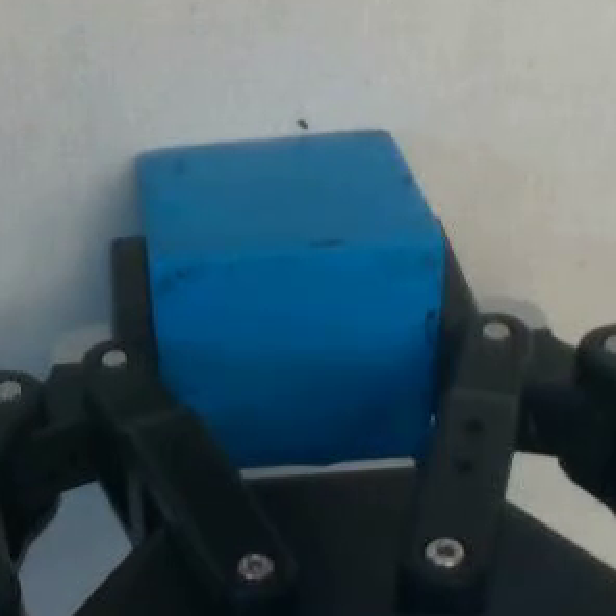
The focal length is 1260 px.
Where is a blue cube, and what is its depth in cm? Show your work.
Location: (292, 290)
Endpoints: (153, 316), (443, 287)
Size in the image = √((443 − 153)² + (316 − 287)²) = 291 px
Actual size ≈ 4.5 cm
Depth = focal length × actual size ÷ size in the image = 1260 × 4.5 ÷ 291 = 19.5 cm
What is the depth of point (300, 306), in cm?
19.7
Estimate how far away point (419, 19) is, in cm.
23.9
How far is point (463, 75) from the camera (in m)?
0.25
